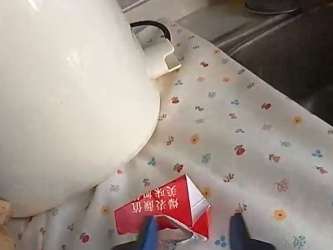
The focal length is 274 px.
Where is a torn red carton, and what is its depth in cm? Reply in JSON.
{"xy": [164, 210], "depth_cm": 15.3}
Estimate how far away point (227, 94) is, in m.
0.24
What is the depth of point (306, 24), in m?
0.32
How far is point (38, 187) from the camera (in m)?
0.18
